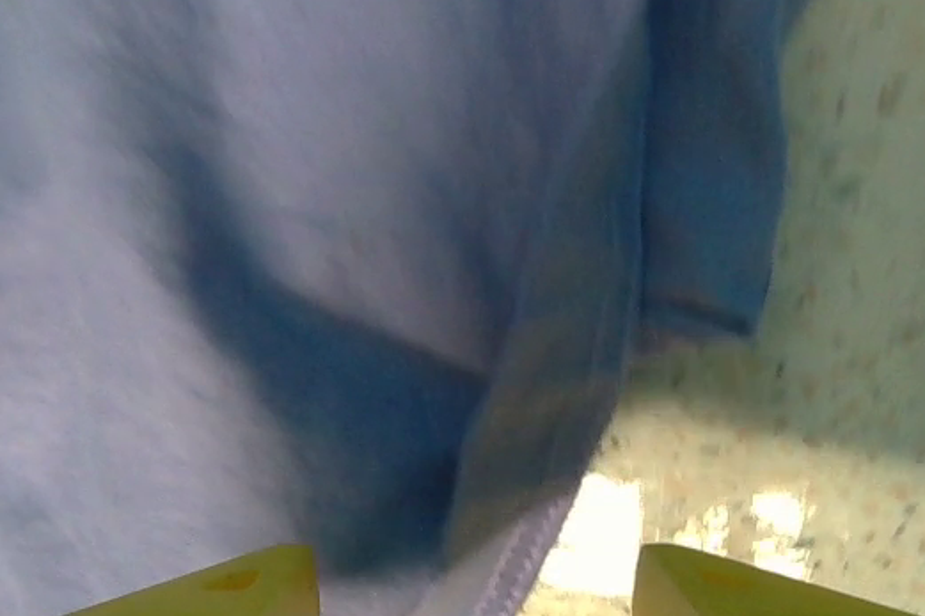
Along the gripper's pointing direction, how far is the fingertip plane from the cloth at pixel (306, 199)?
About 4.8 centimeters.

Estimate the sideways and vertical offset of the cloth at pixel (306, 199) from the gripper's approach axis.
Left: 2.9 centimeters, up: 3.8 centimeters.

